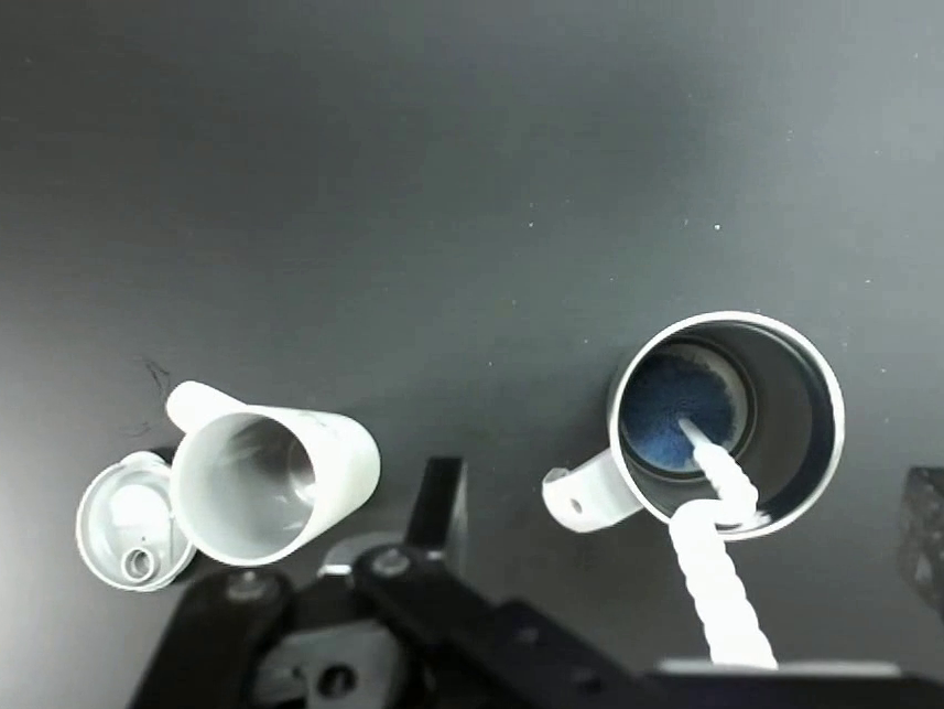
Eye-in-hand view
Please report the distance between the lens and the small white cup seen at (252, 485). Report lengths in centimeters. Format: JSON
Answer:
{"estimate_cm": 50.8}
